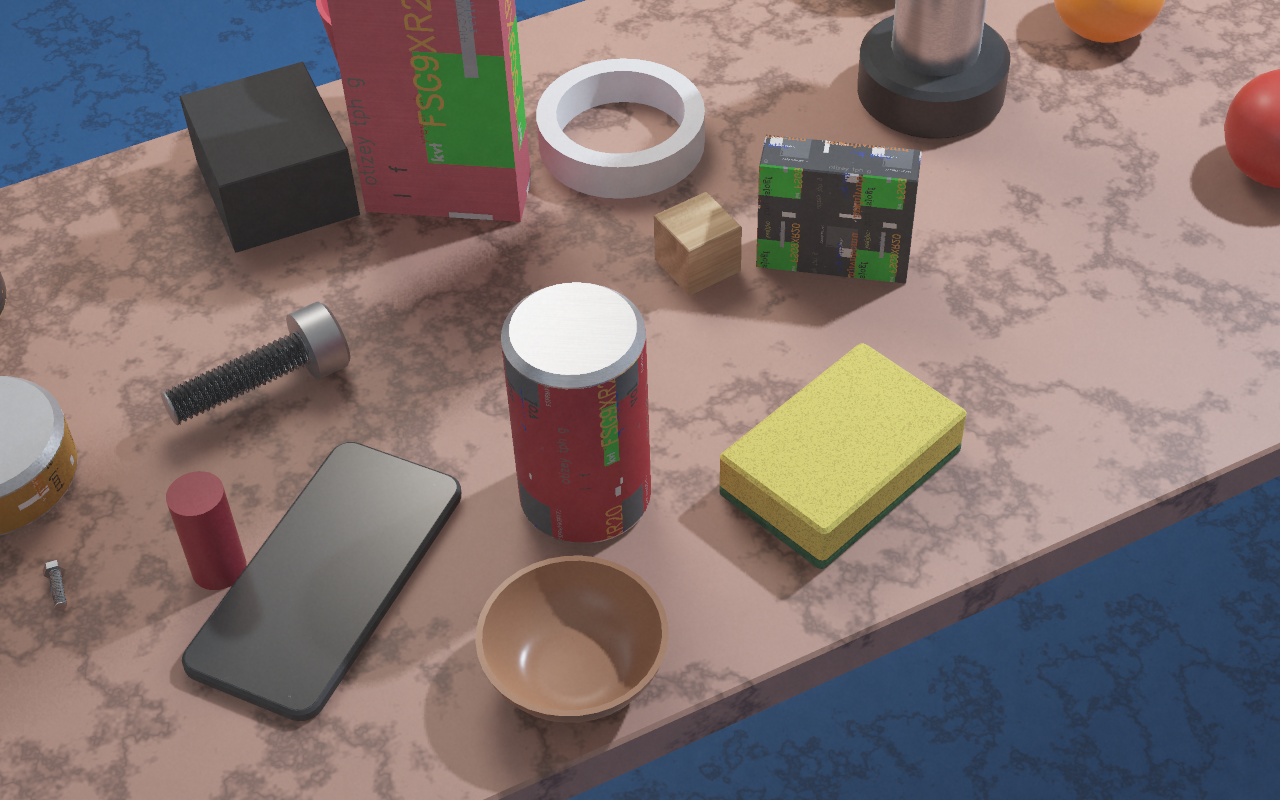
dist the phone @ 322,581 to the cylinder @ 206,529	2.4 inches
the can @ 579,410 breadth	2.5 inches
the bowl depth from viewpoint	34.1 inches
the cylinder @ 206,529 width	1.0 inches
